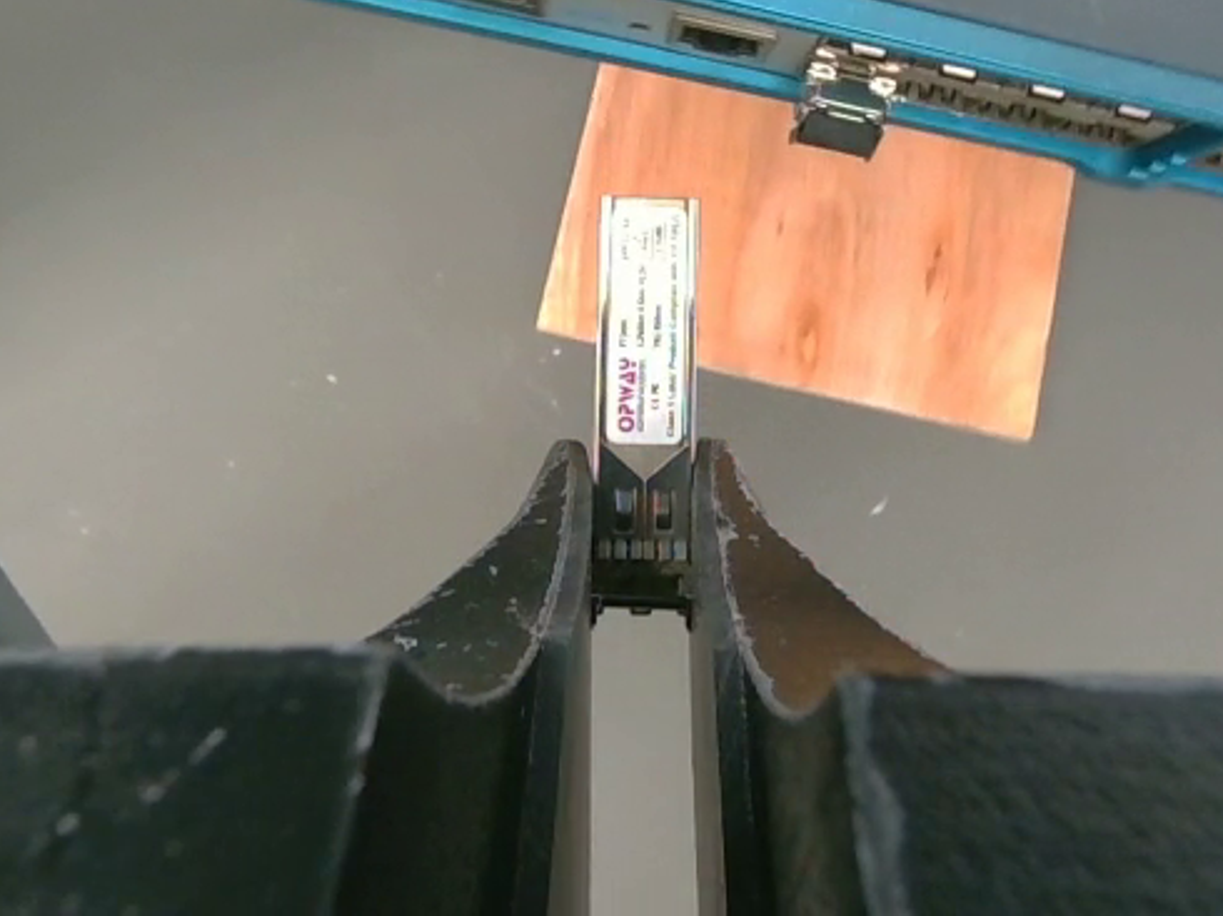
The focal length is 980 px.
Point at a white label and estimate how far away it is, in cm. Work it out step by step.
Pixel: (652, 290)
Opposite edges: (644, 442), (650, 203)
Apparent span = sqrt((650 - 644)^2 + (442 - 203)^2) = 239 px
Physical span ≈ 3.1 cm
Depth = focal length * physical span / apparent span = 980 * 3.1 / 239 = 12.7 cm
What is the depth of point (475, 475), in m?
0.407
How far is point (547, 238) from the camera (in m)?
0.420
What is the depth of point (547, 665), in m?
0.071
